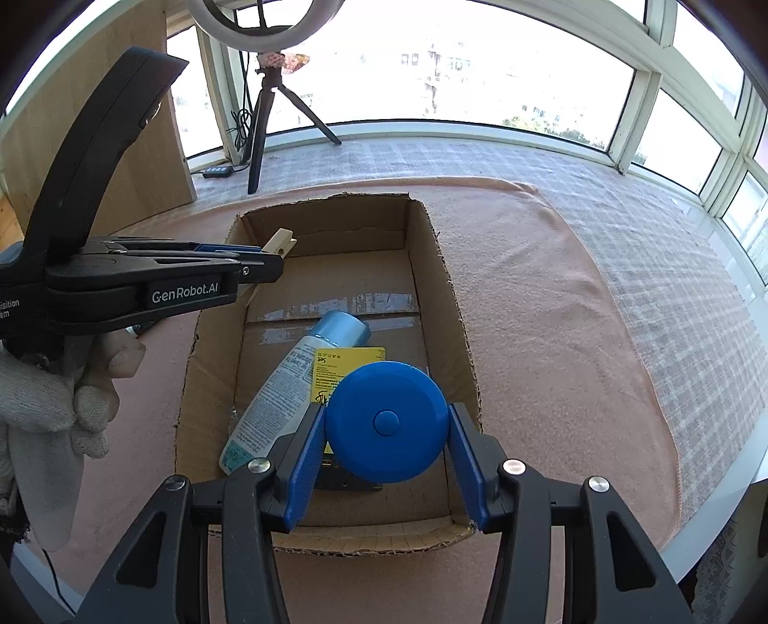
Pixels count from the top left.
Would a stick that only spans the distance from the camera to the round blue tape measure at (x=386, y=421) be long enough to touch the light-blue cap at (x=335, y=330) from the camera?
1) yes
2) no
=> 2
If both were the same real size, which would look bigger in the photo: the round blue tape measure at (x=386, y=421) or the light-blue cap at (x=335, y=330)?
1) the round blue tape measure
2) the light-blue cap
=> 1
